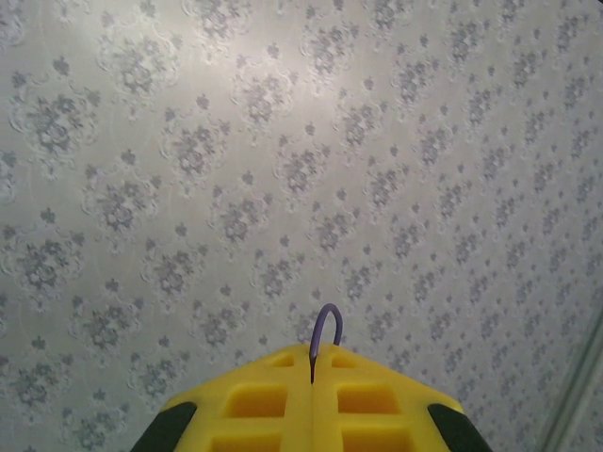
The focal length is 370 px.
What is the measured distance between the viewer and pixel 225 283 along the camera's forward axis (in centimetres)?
41.6

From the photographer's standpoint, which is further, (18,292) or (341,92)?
(341,92)

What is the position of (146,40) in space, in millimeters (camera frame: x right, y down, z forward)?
(-141, -164, 323)

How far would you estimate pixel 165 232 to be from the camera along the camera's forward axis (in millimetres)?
375

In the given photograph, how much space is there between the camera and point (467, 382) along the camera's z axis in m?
0.651

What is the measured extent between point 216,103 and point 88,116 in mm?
113

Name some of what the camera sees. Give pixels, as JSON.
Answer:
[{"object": "thin purplish cable", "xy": [326, 308]}]

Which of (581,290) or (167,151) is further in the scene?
(581,290)

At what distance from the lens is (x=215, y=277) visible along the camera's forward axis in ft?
1.342

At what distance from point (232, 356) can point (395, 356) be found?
25.3 centimetres

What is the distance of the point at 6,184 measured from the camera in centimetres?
31.1

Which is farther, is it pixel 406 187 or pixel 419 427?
pixel 406 187

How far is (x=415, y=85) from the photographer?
1.448 feet

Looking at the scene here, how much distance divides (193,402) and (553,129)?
65.6cm

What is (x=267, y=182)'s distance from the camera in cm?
40.2

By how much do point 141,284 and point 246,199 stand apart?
0.140 m

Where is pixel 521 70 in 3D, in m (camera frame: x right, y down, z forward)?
(0.294, -0.214, 0.499)

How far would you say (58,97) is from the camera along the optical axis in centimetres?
30.9
